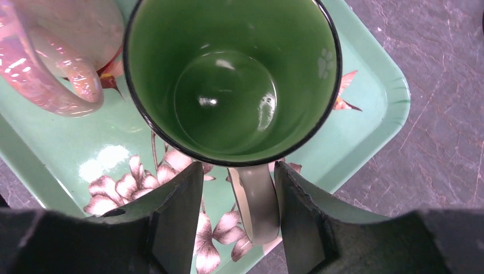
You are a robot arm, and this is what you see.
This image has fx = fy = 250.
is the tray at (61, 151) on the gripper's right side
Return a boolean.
false
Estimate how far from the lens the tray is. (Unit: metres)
0.205 m
